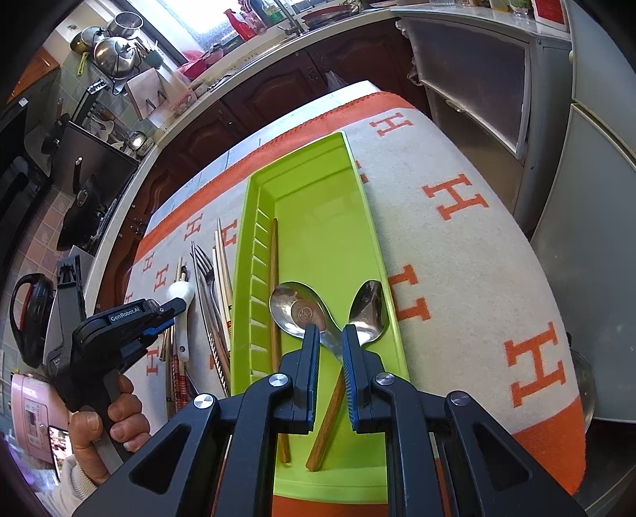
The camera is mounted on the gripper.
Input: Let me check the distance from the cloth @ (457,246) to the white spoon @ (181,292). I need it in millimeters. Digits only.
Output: 308
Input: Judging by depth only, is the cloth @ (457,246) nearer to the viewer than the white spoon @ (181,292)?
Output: yes
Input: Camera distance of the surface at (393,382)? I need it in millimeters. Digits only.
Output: 76
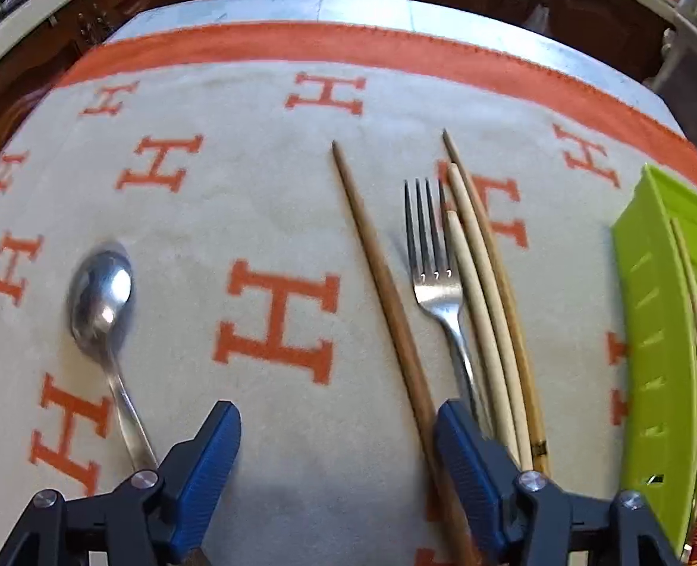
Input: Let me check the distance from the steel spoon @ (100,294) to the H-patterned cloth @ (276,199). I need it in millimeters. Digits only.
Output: 91
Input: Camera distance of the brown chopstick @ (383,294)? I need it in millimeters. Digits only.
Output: 145
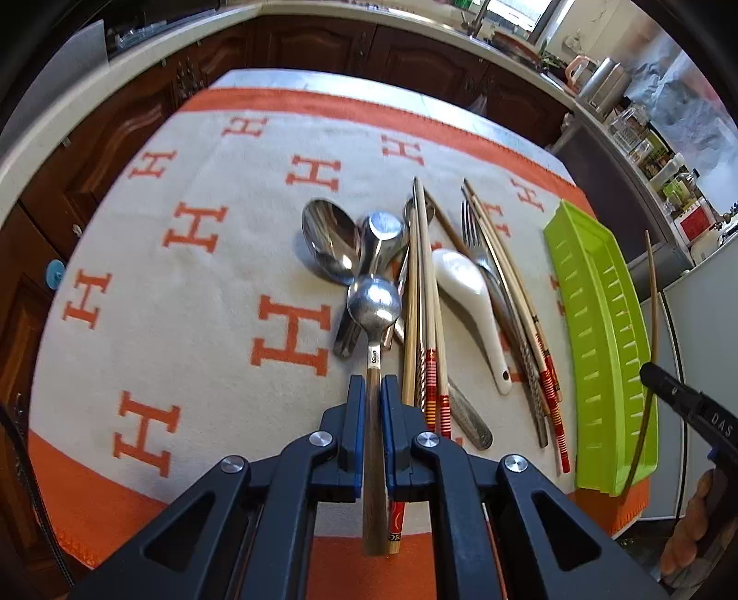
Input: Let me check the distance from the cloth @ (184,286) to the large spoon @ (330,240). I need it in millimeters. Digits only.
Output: 103
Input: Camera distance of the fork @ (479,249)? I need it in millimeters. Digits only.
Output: 234
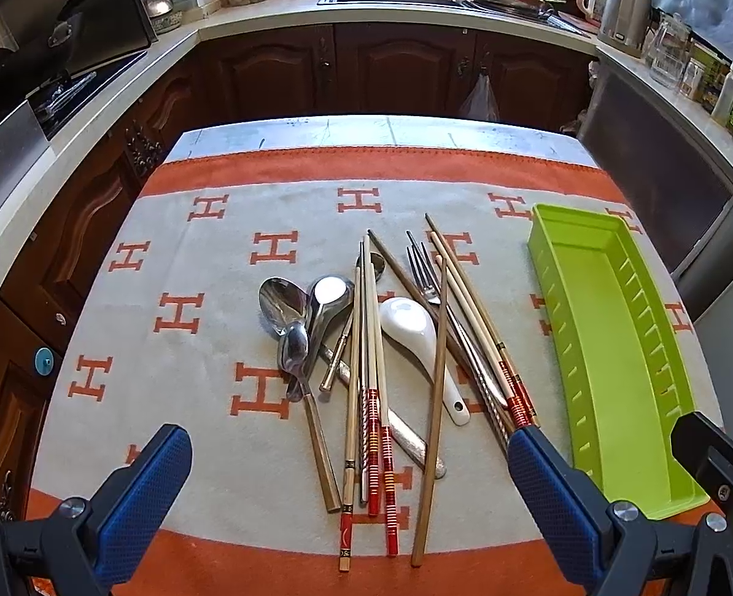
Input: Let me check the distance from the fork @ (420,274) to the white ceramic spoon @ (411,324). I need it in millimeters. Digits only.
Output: 65
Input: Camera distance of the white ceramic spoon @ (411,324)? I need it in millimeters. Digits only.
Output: 294
